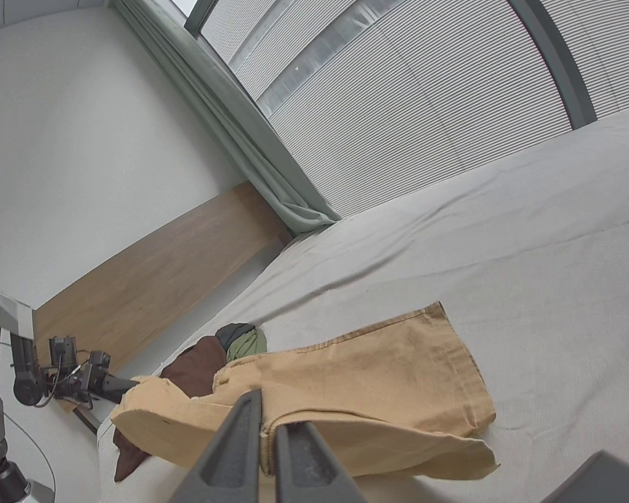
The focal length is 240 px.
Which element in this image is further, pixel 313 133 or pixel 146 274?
pixel 313 133

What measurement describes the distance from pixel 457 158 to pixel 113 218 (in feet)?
5.064

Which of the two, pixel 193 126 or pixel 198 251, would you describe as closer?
pixel 198 251

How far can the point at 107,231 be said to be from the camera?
82.5cm

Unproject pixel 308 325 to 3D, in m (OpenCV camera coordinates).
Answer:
(-0.012, 0.173, 0.553)

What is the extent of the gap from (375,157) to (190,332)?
46.87 inches

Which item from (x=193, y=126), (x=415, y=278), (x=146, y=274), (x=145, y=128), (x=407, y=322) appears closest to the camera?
(x=407, y=322)

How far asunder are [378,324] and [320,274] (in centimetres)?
39.5

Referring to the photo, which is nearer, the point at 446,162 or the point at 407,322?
the point at 407,322

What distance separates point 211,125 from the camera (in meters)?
1.238

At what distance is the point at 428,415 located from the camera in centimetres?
20.6

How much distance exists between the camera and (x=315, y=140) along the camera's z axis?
48.29 inches

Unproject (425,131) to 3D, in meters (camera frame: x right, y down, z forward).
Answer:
(0.495, -0.513, 0.980)

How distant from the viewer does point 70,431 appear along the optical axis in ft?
1.627

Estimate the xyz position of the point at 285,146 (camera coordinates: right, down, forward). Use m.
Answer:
(-0.139, -0.564, 1.244)

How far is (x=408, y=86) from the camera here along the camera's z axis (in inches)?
36.11

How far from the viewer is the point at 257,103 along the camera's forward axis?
1265mm

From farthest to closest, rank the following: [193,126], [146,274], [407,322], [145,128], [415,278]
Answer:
[193,126] > [145,128] > [146,274] > [415,278] > [407,322]

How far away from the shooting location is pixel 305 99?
1.140m

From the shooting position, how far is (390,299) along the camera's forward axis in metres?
0.480

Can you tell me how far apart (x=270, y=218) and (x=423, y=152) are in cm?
90.6

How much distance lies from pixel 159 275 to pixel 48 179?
71.8 centimetres

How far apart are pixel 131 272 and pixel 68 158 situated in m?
0.673
